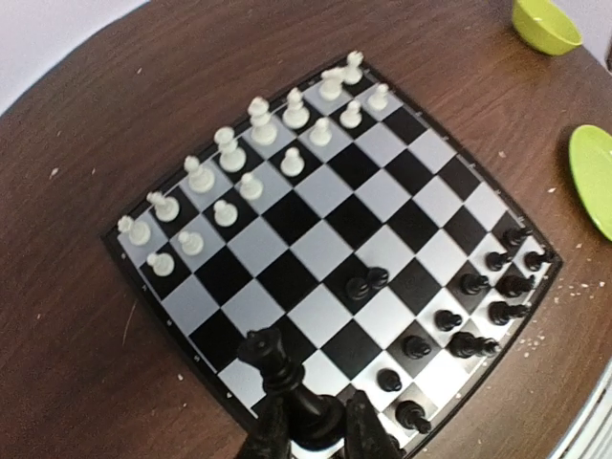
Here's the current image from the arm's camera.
How far away does the surface at 281,408 sit from the point where this was shot (m)? -> I'd say 0.08 metres.
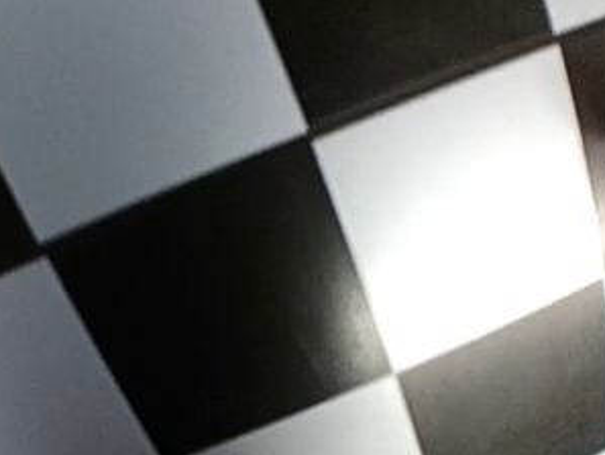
How far away does the surface at 15,243 sit from the point where this was shot (m)? -> I'd say 0.07 metres.
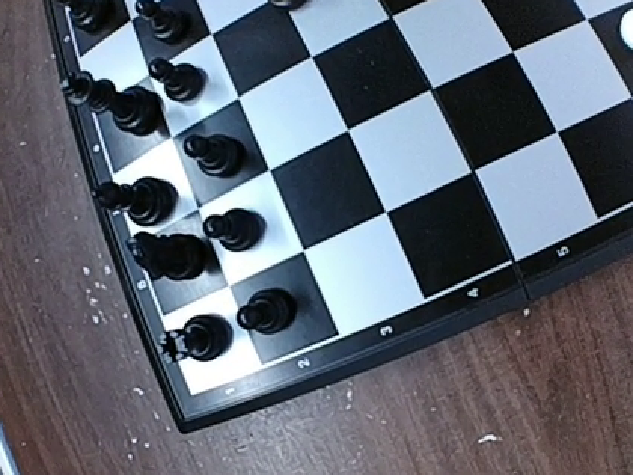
How far away does the surface at 363,264 sit from the point where this was shot (m)? -> I'd say 0.17 metres.
